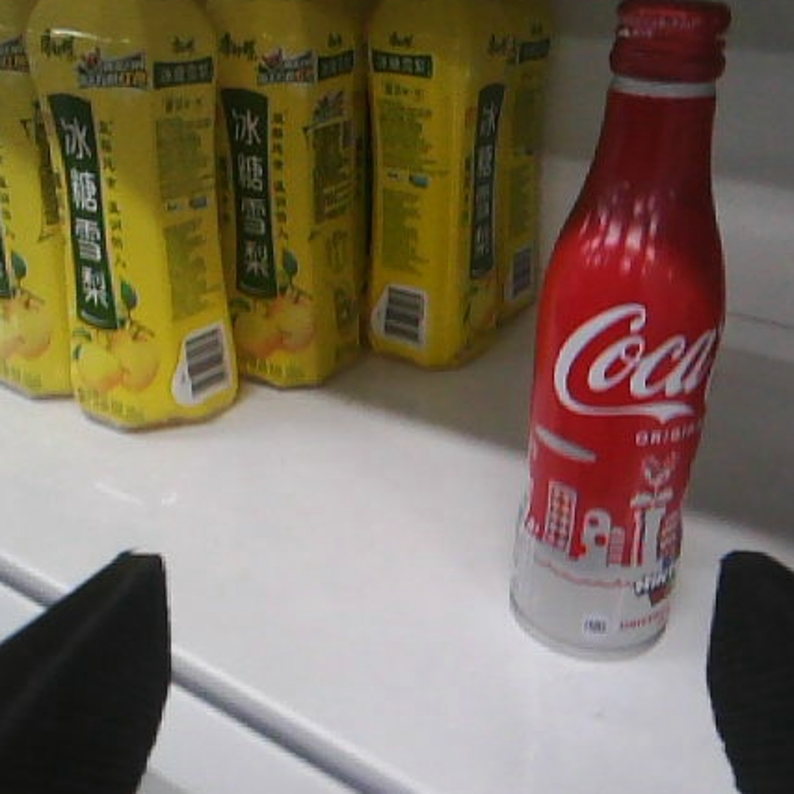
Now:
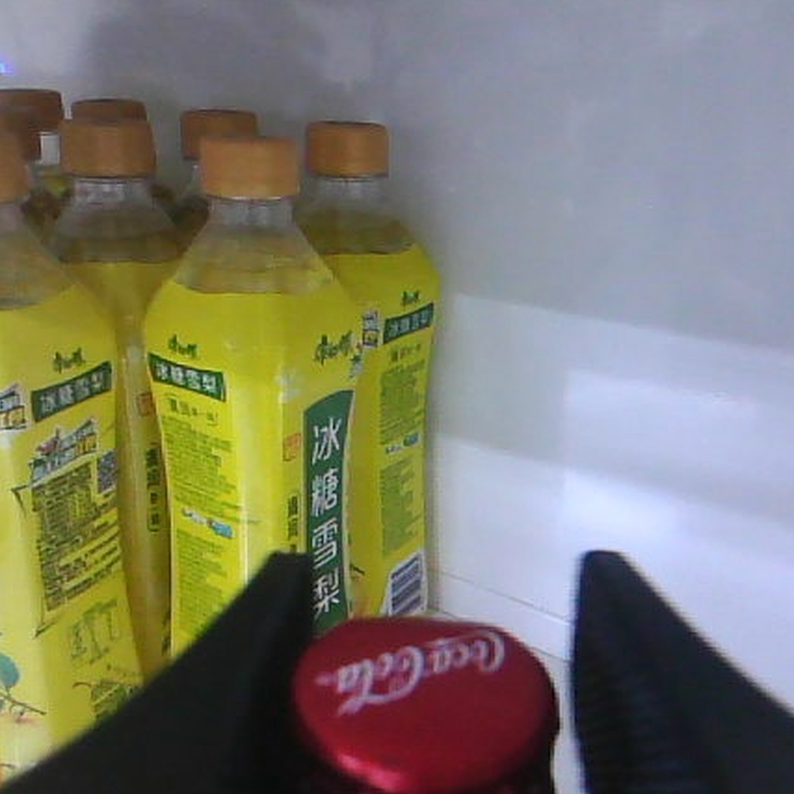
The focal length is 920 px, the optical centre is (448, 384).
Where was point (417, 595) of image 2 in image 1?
[527, 280]
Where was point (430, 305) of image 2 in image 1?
[547, 39]
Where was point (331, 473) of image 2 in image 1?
[489, 148]
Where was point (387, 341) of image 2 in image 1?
[521, 61]
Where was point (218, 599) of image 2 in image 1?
[413, 236]
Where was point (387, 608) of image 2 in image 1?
[510, 280]
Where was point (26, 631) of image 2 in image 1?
[304, 234]
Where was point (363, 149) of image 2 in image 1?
out of view
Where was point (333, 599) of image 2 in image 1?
[485, 248]
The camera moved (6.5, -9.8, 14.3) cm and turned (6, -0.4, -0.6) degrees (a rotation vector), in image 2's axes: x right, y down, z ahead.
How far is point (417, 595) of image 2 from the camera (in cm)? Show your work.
In image 1: (527, 280)
Lens distortion: small
Corrected for the turn = (527, 280) rotated by (-6, 0.4, 0.6) degrees = (534, 378)
Shift in y = 378 - 595 = -217 px
Pixels from centre = 378 - 384 = -6 px
Depth = (focal length * move down - pixels from centre * move ahead) / shift = (920 * (-9.8) - (-6) * 14.3) / (-217) = (-9016 - (-85.8)) / (-217) = -8930.2 / (-217) = 41.2 cm
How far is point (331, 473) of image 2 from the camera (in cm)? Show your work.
In image 1: (489, 148)
Lens distortion: small
Corrected for the turn = (489, 148) rotated by (-6, 0.4, 0.6) degrees = (496, 249)
Shift in y = 249 - 473 = -224 px
Pixels from centre = 249 - 384 = -135 px
Depth = (focal length * move down - pixels from centre * move ahead) / shift = (920 * (-9.8) - (-135) * 14.3) / (-224) = (-9016 - (-1930.5)) / (-224) = -7085.5 / (-224) = 31.6 cm
